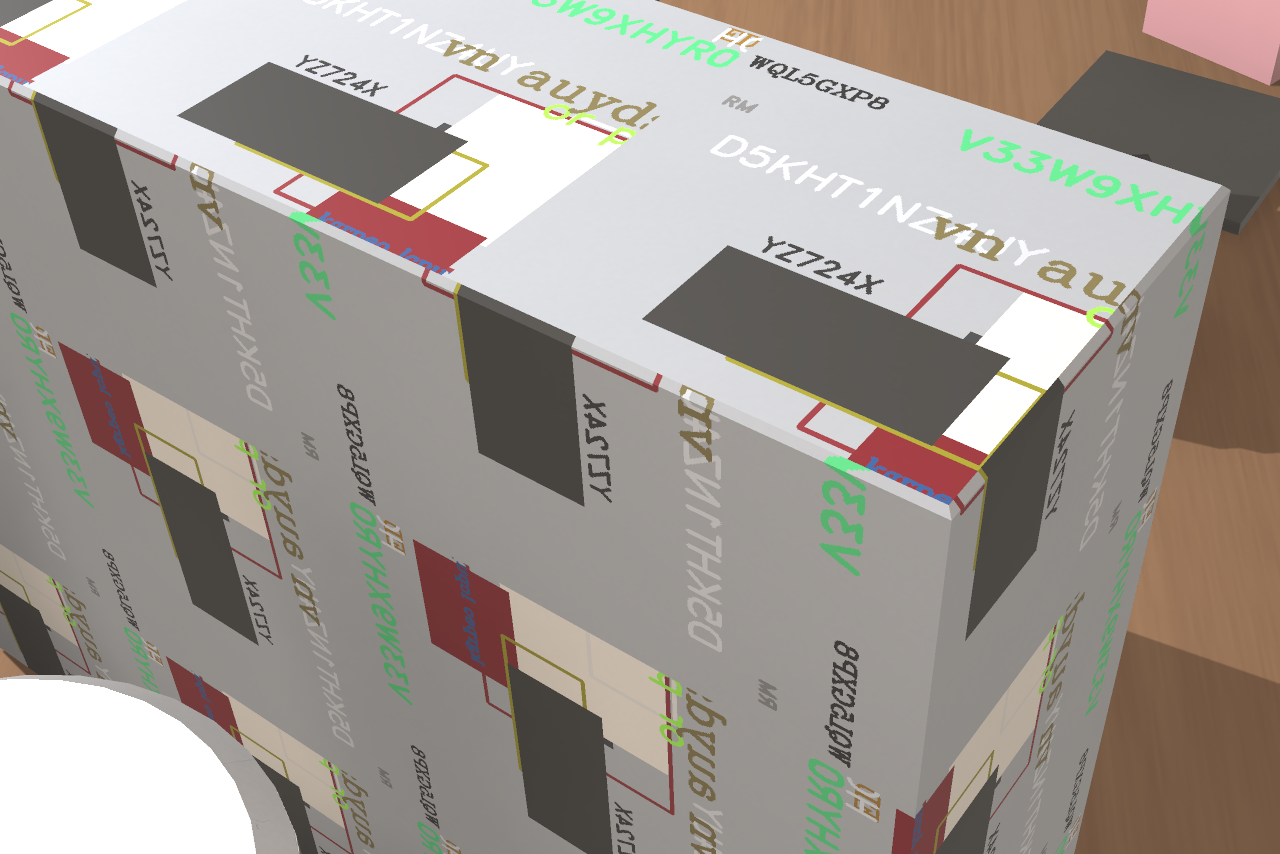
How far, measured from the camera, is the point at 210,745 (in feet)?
0.622

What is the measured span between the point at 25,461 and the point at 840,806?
0.520ft

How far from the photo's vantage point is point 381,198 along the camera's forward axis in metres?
0.186

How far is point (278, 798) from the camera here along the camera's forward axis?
0.617ft

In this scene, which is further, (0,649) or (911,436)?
(0,649)

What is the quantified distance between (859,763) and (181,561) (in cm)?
12.6

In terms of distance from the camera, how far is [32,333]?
0.246m

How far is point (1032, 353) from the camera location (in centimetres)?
16.3

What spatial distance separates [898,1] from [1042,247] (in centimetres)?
38.3

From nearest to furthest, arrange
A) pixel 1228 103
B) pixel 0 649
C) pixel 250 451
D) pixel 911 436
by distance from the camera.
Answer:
1. pixel 911 436
2. pixel 250 451
3. pixel 0 649
4. pixel 1228 103

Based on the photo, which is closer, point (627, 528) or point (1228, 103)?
point (627, 528)

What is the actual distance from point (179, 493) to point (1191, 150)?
1.043ft

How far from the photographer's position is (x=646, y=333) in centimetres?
16.7

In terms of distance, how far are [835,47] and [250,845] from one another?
38.8 cm

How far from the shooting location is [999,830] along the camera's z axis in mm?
214

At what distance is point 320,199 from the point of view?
7.35 inches

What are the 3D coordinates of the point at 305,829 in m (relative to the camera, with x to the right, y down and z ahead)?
(-0.058, 0.070, 0.295)

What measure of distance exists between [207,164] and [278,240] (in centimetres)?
1.3

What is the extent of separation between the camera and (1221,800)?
0.309m

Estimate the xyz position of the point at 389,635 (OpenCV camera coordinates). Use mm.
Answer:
(-34, 28, 230)

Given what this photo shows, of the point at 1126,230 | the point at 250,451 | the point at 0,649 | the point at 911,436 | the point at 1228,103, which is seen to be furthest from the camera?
the point at 1228,103

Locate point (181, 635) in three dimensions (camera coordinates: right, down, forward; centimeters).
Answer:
(-7.6, 3.4, 27.9)

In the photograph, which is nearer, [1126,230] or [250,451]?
[1126,230]
